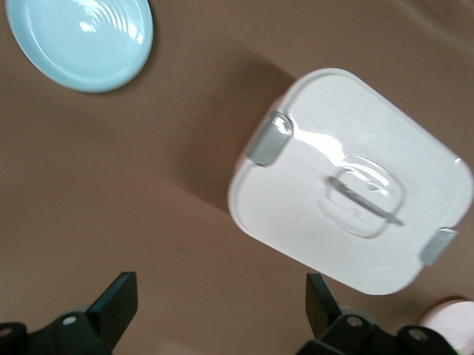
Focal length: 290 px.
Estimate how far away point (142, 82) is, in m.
0.443
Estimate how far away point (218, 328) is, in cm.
59.0
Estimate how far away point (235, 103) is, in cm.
47.4
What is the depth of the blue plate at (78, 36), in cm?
38.7
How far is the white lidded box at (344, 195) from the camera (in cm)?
37.7
